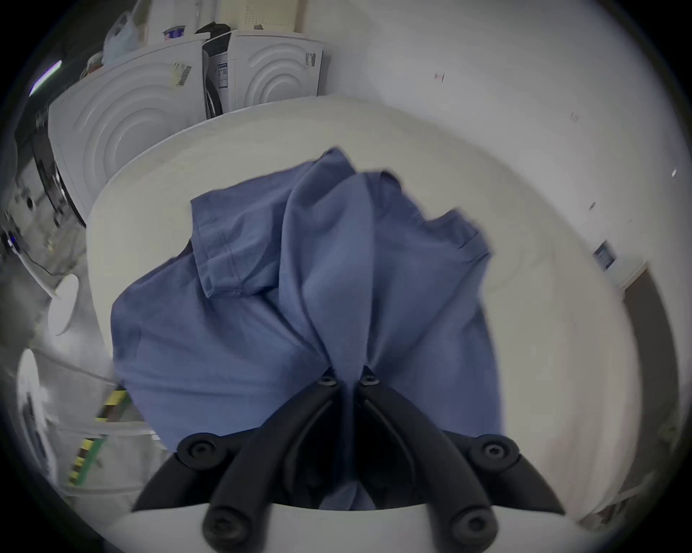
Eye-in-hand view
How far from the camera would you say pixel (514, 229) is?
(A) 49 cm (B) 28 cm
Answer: B
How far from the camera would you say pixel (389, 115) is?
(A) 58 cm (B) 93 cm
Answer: A
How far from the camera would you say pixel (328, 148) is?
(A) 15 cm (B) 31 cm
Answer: B
